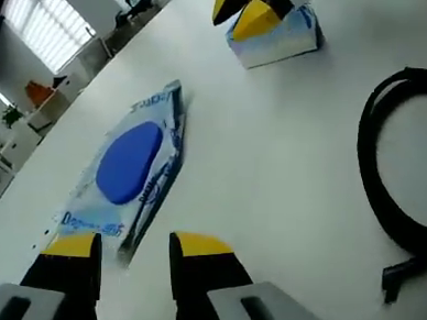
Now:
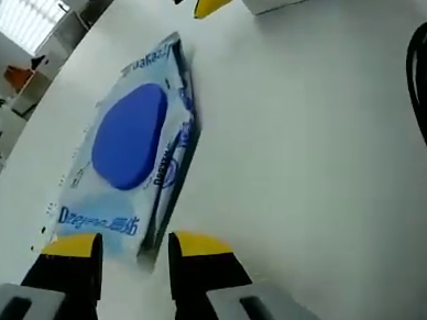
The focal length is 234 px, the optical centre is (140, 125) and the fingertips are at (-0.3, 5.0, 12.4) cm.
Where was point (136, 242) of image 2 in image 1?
[119, 242]
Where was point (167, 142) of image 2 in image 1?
[156, 170]
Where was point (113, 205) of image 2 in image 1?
[107, 214]
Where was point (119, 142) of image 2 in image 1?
[119, 166]
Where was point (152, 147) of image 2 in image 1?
[144, 173]
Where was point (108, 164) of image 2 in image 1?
[108, 182]
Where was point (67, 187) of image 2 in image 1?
[73, 197]
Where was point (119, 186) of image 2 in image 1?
[114, 201]
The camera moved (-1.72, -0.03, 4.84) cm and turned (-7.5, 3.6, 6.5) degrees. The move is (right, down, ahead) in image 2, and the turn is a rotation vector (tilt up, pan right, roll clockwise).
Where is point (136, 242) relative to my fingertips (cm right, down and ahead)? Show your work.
Match in image 1: (119, 242)
Lens distortion: too large to triangulate
Depth by eye ≈ 13.8 cm
Right of the camera ≈ -0.2 cm
Down from the camera ≈ 7.6 cm
From the fingertips = (right, down, depth) − fingertips = (-0.2, 7.6, 13.8) − (-0.3, 5.0, 12.4) = (0.1, 2.6, 1.4) cm
If I closed now, would that point be between the fingertips? no
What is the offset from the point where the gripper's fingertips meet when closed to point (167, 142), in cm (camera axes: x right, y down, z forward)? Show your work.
Match in image 1: (156, 170)
Lens distortion: small
Corrected for the turn = (156, 170) rotated by (7.5, -3.6, -6.5) degrees = (144, 138)
Shift in x = 144 − 167 = -23 px
Pixels from centre = 144 − 140 = 4 px
Depth = (focal length × move right − pixels from centre × move ahead) ÷ shift = (234 × (-1.72) − 4 × 4.84) ÷ (-23) = (-402.48 − 19.36) ÷ (-23) = -421.84 ÷ (-23) = 18.3 cm
Right of the camera = (x − centre x) × depth ÷ focal length = (167 − 140) × 18.3 ÷ 234 = 2.1 cm
Down from the camera = (y − centre y) × depth ÷ focal length = (142 − 125) × 18.3 ÷ 234 = 1.3 cm
From the fingertips = (right, down, depth) − fingertips = (2.1, 1.3, 18.3) − (-0.3, 5.0, 12.4) = (2.4, -3.7, 5.9) cm
If I closed now, would that point be between the fingertips? no
